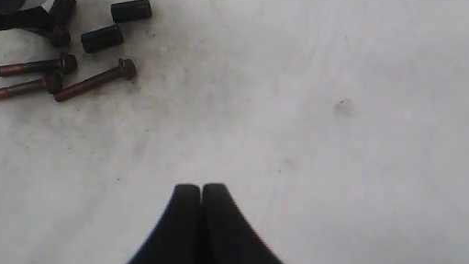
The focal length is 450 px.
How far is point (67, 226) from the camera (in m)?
0.361
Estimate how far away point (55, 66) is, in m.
0.397
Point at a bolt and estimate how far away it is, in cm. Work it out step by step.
Location: (125, 70)
Opposite edges: (60, 91), (134, 66)
Size in the image = sqrt((134 - 60)^2 + (91 - 66)^2) = 78 px
Physical size ≈ 6.9 cm
Depth = focal length * physical size / size in the image = 450 * 6.9 / 78 = 39.8 cm
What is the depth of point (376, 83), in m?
0.367
